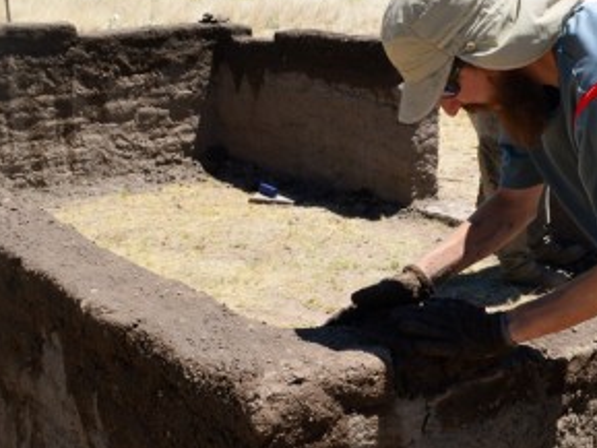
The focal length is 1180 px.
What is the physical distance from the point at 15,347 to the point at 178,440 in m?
1.12

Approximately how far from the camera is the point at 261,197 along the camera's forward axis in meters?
10.2

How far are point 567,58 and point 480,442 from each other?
106 centimetres

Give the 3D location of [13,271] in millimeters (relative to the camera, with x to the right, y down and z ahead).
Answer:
(-873, 147, 3739)

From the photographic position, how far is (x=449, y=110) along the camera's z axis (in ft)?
9.21

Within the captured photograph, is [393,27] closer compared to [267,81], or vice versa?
[393,27]

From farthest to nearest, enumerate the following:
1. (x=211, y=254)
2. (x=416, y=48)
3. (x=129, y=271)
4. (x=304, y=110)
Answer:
(x=304, y=110) → (x=211, y=254) → (x=129, y=271) → (x=416, y=48)

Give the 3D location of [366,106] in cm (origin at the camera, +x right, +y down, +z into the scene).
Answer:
(56, -96, 965)

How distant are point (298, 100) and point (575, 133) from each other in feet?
26.1

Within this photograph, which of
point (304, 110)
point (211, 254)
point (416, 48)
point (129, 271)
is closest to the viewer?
point (416, 48)

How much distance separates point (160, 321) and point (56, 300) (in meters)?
0.53

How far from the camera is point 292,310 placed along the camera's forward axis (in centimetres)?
742

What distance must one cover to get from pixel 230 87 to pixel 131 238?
2378 millimetres

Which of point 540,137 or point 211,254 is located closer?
point 540,137

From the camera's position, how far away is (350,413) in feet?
9.05

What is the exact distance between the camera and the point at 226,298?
7.65m

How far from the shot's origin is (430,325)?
2.79 metres

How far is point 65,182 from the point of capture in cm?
1042

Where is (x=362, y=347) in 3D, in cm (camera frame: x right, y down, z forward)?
(16, 30, 287)

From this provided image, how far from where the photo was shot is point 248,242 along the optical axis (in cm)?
901

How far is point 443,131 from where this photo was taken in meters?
12.7

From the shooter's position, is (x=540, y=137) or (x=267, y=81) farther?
(x=267, y=81)

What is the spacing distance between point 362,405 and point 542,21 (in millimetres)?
976
